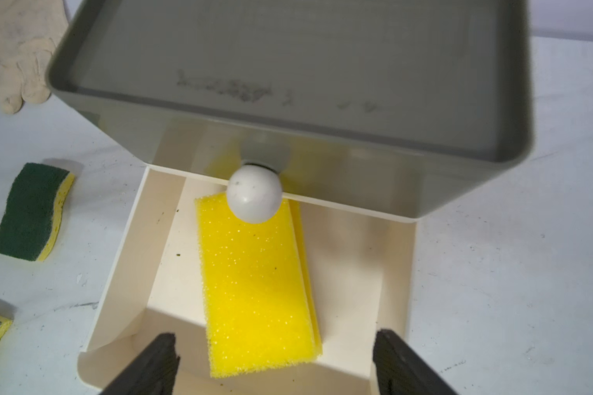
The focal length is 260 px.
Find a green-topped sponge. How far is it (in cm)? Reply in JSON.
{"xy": [30, 224], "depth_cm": 32.0}
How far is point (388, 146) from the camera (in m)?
0.096
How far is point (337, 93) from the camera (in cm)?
10.9
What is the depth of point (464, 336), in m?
0.259
